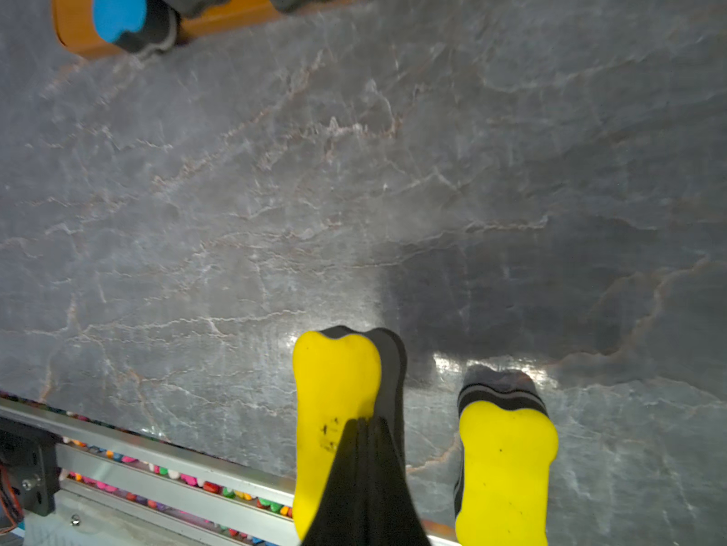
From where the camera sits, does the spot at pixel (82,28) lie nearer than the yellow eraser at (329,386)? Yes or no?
No

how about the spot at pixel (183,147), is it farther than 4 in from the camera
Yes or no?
Yes

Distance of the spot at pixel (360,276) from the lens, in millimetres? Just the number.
165

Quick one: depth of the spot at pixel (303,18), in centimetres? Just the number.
15.6

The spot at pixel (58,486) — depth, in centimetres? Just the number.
27.4

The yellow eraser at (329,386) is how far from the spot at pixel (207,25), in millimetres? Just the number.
193

